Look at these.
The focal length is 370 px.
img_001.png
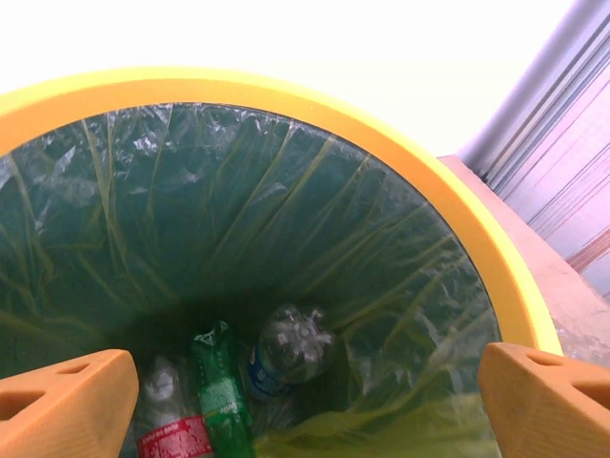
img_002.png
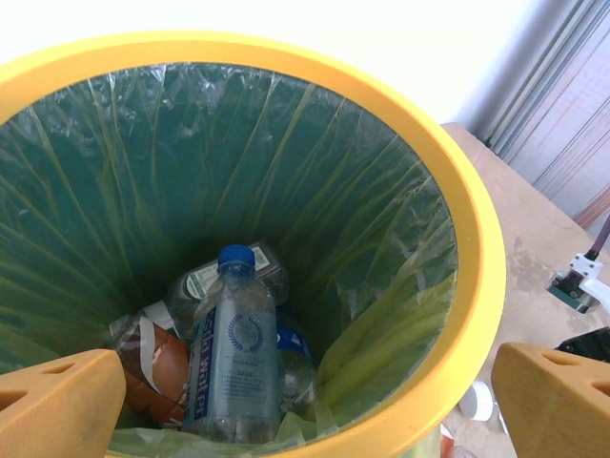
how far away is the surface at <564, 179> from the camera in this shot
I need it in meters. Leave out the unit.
0.751
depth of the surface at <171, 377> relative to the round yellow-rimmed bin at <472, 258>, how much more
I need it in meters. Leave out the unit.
0.090
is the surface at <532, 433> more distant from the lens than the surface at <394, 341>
no
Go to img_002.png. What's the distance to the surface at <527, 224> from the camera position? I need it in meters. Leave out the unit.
0.661
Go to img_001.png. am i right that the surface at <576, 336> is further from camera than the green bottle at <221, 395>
yes
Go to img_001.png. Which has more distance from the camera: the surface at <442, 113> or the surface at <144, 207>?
surface at <442, 113>
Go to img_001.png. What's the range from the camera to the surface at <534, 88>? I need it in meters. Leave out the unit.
0.738
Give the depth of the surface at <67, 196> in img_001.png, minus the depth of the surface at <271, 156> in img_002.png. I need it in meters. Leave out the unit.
-0.111
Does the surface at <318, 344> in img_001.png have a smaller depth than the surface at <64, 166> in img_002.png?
no
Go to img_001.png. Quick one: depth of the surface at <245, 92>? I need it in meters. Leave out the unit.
0.235
